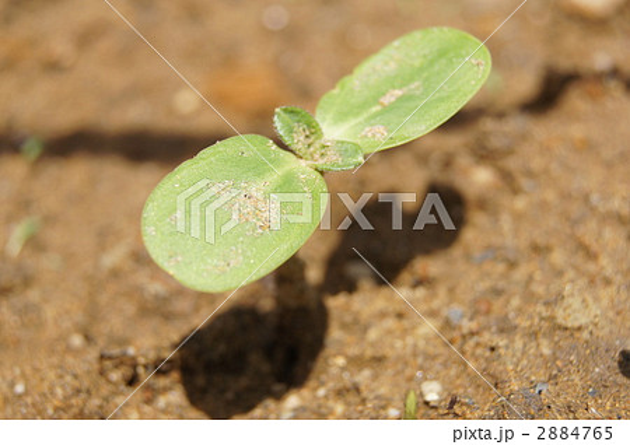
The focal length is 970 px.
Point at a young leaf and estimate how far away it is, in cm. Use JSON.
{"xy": [233, 213], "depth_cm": 12.2}
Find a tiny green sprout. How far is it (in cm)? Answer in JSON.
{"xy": [290, 188], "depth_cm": 12.7}
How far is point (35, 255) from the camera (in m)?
0.171
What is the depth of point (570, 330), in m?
0.138
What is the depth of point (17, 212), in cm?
17.9
